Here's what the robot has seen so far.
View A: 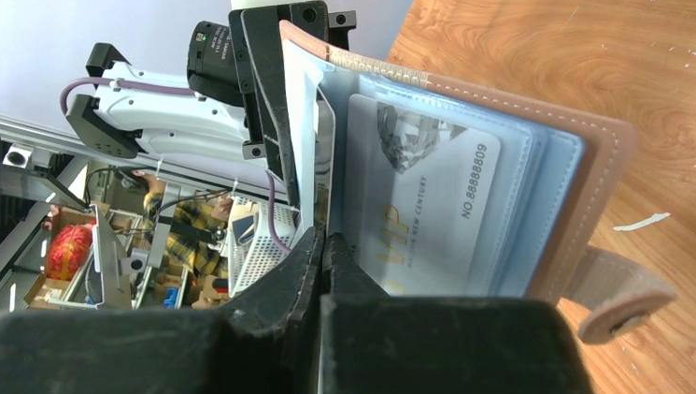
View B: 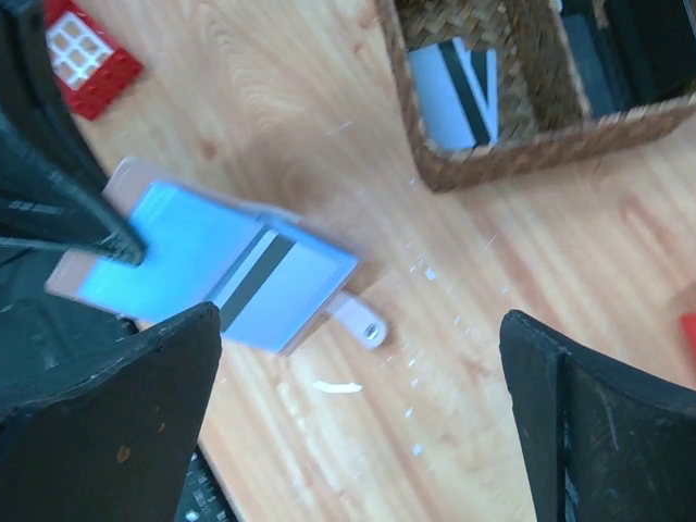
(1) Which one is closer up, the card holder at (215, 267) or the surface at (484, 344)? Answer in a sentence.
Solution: In this photo, of the card holder at (215, 267) and the surface at (484, 344), the one closer to the camera is the card holder at (215, 267).
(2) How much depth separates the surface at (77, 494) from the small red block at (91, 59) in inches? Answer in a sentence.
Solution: How much farther the small red block at (91, 59) is than the surface at (77, 494) from the camera: 11 inches.
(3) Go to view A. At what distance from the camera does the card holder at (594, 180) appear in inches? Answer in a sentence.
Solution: The depth at the card holder at (594, 180) is 4 inches.
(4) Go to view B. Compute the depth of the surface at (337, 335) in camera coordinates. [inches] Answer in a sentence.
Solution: The range from the camera to the surface at (337, 335) is 14 inches.
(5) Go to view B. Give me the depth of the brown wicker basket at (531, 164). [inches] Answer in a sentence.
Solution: The estimated depth of the brown wicker basket at (531, 164) from the camera is 12 inches.
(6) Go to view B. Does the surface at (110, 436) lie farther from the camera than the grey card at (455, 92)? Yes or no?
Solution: No.
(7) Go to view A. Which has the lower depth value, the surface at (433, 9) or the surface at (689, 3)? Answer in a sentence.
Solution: Comparing the surface at (433, 9) with the surface at (689, 3), the nearer to the camera is the surface at (689, 3).
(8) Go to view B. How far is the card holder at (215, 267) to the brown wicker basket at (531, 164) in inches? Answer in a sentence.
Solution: The card holder at (215, 267) and the brown wicker basket at (531, 164) are 8 inches apart.
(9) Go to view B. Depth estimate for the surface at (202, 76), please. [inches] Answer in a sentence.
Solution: From the look of it, the surface at (202, 76) is 15 inches from the camera.
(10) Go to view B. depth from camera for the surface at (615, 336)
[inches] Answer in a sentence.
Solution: The depth of the surface at (615, 336) is 12 inches.
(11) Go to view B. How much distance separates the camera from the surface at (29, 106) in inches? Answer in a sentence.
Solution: The range from the camera to the surface at (29, 106) is 8 inches.
